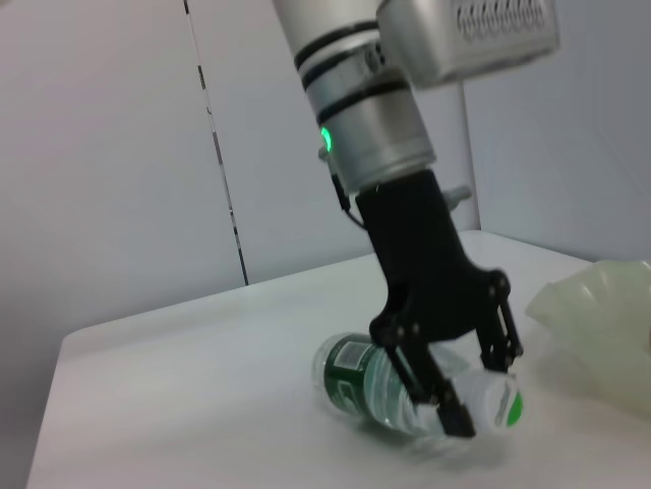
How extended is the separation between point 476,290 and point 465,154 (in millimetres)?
611

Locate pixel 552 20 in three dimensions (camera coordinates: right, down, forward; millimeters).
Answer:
(106, -109, 300)

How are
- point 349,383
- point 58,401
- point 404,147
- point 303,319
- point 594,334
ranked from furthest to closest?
point 303,319 > point 58,401 > point 594,334 > point 349,383 > point 404,147

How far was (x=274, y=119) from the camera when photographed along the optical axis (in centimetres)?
83.8

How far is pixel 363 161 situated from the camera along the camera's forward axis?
33.2 cm

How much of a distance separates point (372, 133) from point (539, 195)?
20.16 inches

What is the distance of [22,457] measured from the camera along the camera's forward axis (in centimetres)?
81.9

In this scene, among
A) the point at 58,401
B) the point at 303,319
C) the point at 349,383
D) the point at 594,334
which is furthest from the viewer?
the point at 303,319

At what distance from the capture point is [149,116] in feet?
2.582

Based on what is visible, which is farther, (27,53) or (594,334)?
(27,53)

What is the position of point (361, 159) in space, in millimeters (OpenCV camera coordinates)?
(16, -47, 332)

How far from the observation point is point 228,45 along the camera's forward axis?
2.626ft

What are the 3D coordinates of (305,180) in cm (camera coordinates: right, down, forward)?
(-3.8, -9.2, 87.1)

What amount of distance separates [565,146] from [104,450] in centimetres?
57.3

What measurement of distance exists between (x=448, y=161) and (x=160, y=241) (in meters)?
0.428

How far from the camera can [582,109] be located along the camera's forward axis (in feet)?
2.222

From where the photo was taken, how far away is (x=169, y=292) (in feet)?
2.765

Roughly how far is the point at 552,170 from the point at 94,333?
23.26 inches

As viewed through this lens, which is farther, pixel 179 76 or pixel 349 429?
pixel 179 76

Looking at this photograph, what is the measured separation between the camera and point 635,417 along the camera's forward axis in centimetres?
41.3

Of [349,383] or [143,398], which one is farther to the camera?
[143,398]

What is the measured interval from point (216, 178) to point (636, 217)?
510mm

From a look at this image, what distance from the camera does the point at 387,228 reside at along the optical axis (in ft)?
1.089
